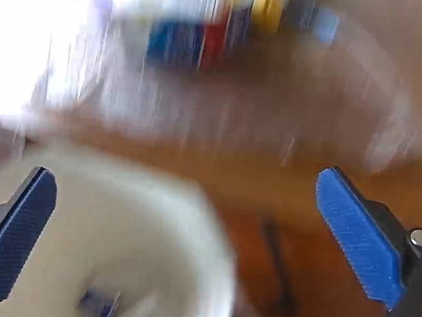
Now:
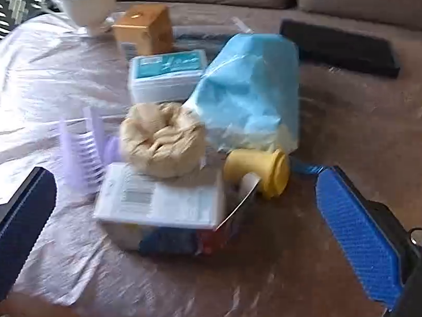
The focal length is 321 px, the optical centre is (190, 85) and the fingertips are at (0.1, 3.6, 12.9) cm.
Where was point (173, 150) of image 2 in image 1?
out of view
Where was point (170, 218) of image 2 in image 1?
[178, 11]
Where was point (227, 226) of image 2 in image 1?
[226, 28]
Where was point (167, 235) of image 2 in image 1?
[173, 31]
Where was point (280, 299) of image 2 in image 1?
[276, 105]
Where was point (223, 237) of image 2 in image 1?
[223, 37]
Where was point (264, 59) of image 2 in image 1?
out of view
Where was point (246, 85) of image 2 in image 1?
out of view
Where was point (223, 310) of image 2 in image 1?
[221, 108]
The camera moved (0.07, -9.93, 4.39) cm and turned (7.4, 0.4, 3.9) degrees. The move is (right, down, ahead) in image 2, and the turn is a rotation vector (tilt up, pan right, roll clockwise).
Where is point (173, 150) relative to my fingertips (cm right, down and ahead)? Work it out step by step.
Match in image 1: out of view, so can't triangulate
Depth by eye ≈ 19.0 cm
Right of the camera = (x - centre x) · depth / focal length = (173 - 190) · 19.0 / 321 = -1.0 cm
Down from the camera = (y - centre y) · depth / focal length = (150 - 85) · 19.0 / 321 = 3.8 cm
From the fingertips = (right, down, depth) - fingertips = (-1.0, 3.8, 19.0) - (0.1, 3.6, 12.9) = (-1.1, 0.2, 6.1) cm
Between the fingers? no
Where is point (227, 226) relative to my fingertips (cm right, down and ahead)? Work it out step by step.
Match in image 1: (226, 28)
Lens distortion: too large to triangulate
Depth by eye ≈ 18.2 cm
Right of the camera ≈ 2.2 cm
Down from the camera ≈ 8.6 cm
From the fingertips = (right, down, depth) - fingertips = (2.2, 8.6, 18.2) - (0.1, 3.6, 12.9) = (2.1, 5.0, 5.3) cm
Between the fingers? no
